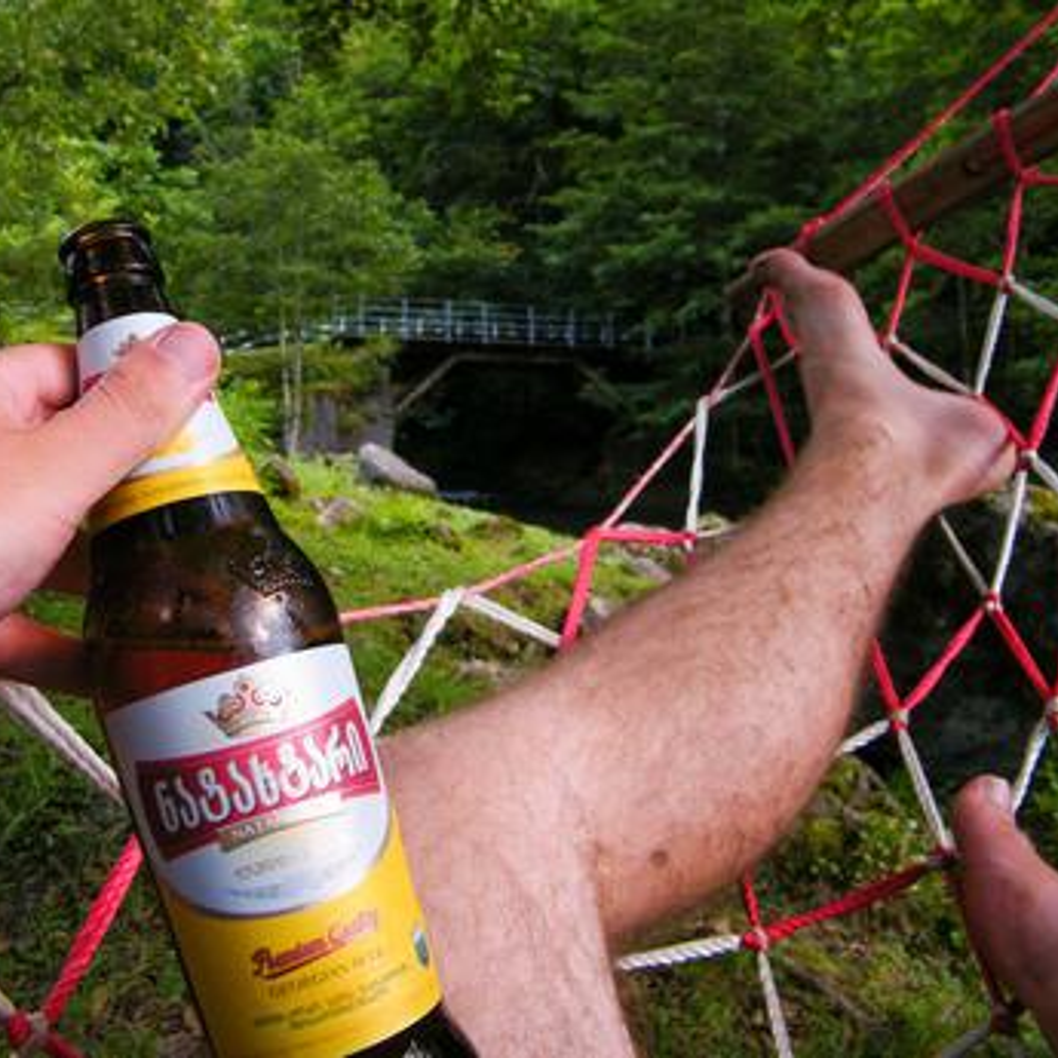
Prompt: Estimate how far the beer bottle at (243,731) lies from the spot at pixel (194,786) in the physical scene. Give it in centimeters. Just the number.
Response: 1.8

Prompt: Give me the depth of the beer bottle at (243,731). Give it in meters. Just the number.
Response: 0.385

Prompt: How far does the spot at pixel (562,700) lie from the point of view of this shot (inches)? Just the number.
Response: 21.2

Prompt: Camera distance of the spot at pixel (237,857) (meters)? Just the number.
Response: 0.385

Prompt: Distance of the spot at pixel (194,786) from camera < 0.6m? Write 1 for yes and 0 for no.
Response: 1

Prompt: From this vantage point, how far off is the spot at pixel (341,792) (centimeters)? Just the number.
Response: 39.2

